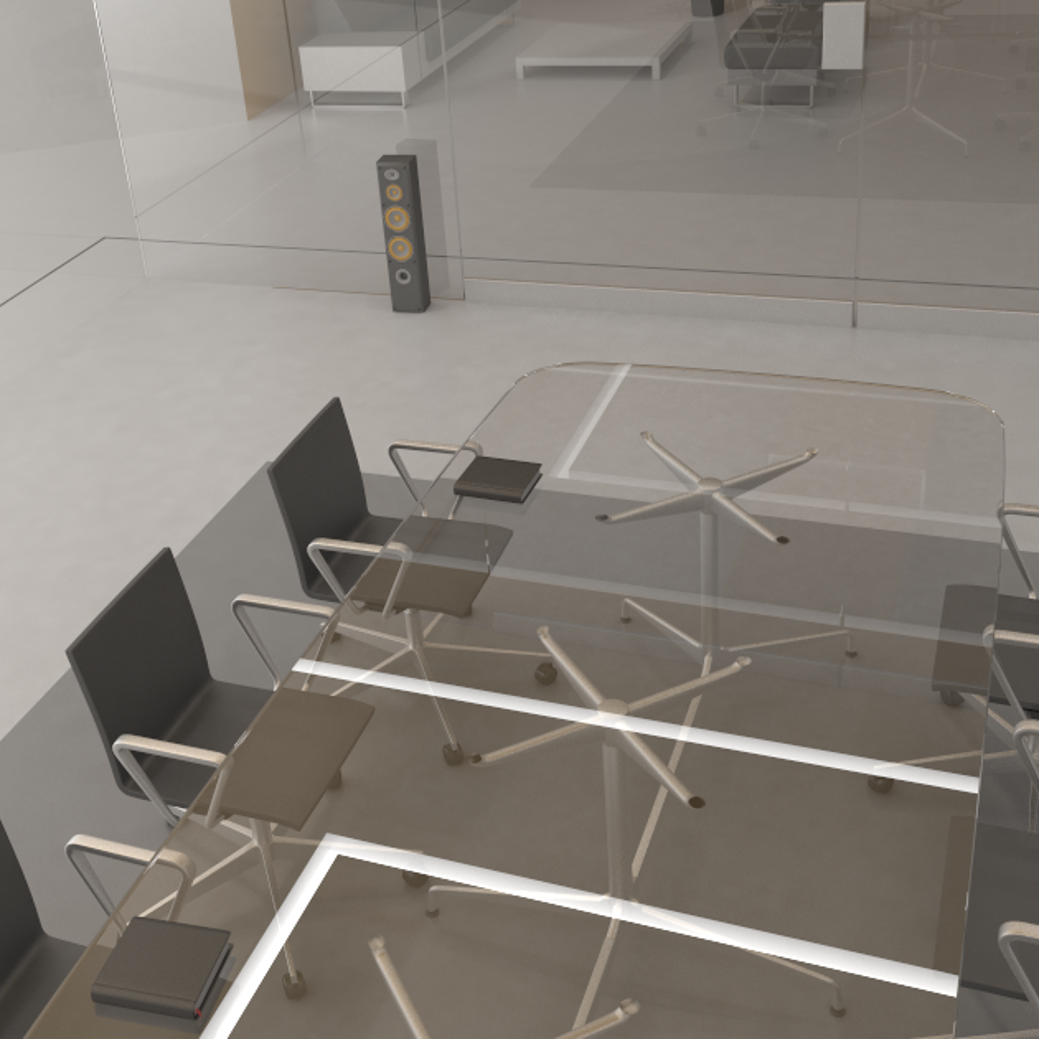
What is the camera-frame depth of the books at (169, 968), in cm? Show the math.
Edges: (99, 971), (221, 970)
Physical span parallel to the image plane ≈ 20.0 cm
Span in pixels = √((221 - 99)² + (971 - 970)²) = 122 px
Focal length ≈ 1460 px
Distance = focal length · physical span / span in pixels = 1460 · 20.0 / 122 = 239.3 cm
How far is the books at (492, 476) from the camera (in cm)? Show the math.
Edges: (461, 474), (536, 484)
Physical span parallel to the image plane ≈ 19.4 cm
Span in pixels = √((536 - 461)² + (484 - 474)²) = 76 px
Distance = focal length · physical span / span in pixels = 1460 · 19.4 / 76 = 372.7 cm
